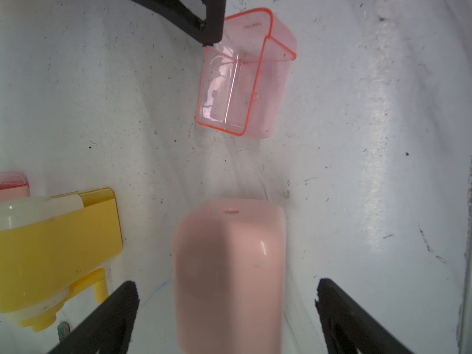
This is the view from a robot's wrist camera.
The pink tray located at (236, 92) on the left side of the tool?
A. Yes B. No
B
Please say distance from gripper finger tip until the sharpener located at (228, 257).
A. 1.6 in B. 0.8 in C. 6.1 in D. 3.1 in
B
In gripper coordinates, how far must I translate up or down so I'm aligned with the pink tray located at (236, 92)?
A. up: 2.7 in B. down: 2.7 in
A
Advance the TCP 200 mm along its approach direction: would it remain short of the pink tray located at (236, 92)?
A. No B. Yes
A
